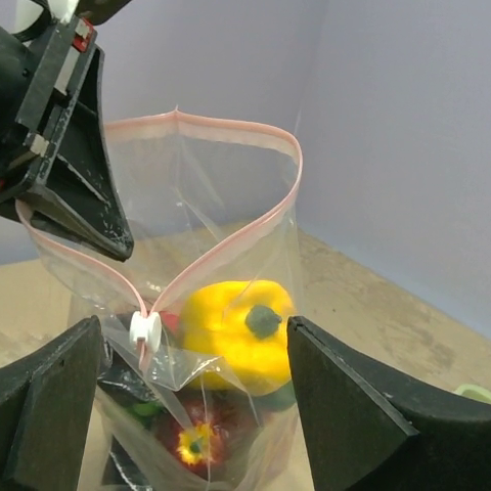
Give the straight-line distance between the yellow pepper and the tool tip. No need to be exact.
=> The yellow pepper is located 123 mm from the end effector's fingertips.
